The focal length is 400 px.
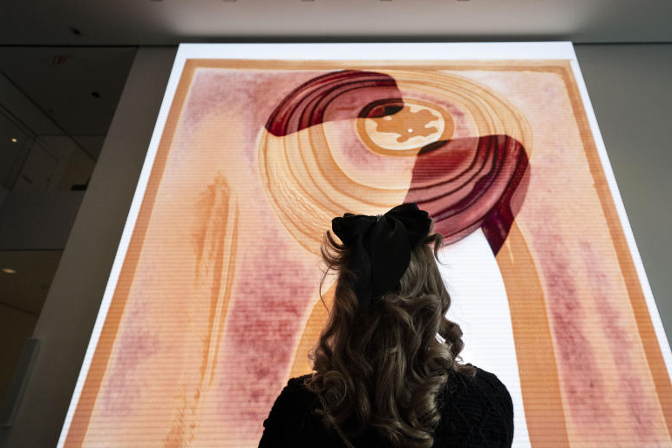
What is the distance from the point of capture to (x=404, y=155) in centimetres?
238

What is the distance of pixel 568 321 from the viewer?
192 cm

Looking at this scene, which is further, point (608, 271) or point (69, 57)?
point (69, 57)

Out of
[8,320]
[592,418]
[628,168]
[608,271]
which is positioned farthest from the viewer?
[8,320]

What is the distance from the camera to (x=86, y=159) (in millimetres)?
4442

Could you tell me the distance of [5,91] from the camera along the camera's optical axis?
366 centimetres

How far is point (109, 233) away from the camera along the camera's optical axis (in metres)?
2.48

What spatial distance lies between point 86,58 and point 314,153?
2.14m

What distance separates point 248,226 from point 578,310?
5.87 ft

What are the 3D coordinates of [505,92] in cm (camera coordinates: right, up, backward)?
(109, 84, -255)

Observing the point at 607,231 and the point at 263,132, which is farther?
the point at 263,132

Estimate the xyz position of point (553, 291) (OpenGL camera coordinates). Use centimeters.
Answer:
(113, -35, -199)

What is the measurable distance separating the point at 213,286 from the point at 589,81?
2778 mm

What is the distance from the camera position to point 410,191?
2.25 metres

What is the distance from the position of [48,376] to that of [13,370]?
4452 millimetres

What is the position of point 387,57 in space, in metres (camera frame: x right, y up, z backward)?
(0.36, 1.13, -2.78)

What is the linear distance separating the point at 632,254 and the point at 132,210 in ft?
9.06

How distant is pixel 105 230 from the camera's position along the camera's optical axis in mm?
2495

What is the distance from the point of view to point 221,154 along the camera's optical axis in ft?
8.30

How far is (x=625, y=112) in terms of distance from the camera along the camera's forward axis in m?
2.56

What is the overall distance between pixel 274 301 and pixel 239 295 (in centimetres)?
19

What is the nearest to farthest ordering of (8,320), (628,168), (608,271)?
(608,271)
(628,168)
(8,320)

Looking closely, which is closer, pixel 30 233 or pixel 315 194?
pixel 315 194
